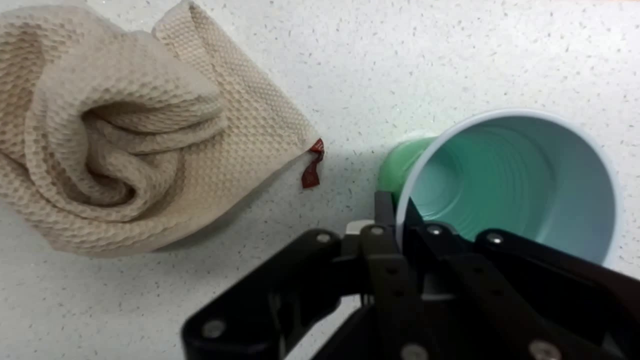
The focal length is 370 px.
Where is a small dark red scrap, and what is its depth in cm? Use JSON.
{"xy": [312, 167], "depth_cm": 26.2}
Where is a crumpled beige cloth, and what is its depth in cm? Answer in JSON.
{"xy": [140, 150], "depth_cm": 23.6}
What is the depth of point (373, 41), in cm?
25.0
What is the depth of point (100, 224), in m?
0.216
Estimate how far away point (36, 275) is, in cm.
27.5
